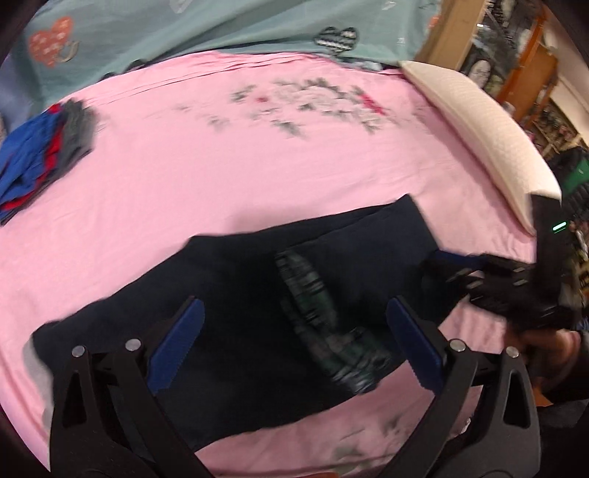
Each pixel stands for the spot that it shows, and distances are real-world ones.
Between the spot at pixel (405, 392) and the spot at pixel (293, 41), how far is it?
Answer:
68.8 cm
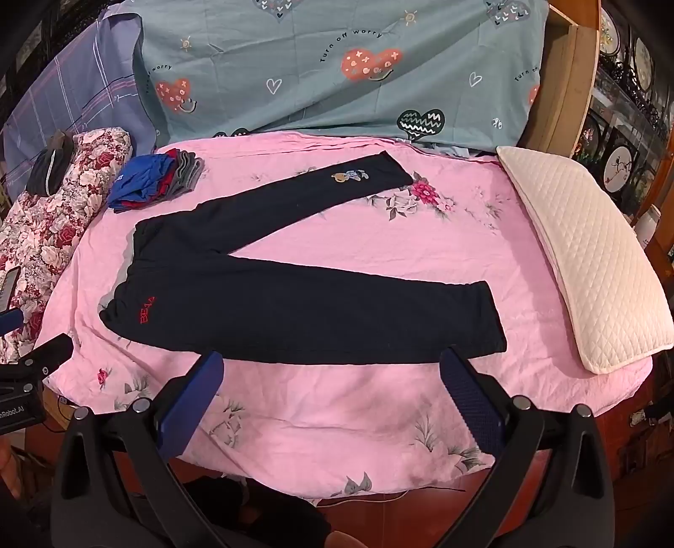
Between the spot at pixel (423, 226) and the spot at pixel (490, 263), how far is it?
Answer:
14.8 cm
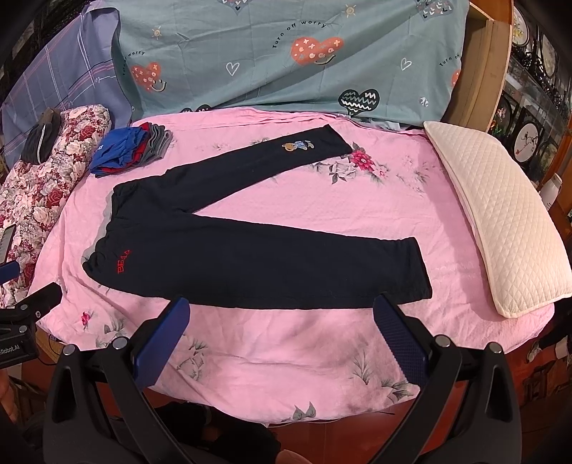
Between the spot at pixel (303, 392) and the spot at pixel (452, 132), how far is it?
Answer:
77.0 cm
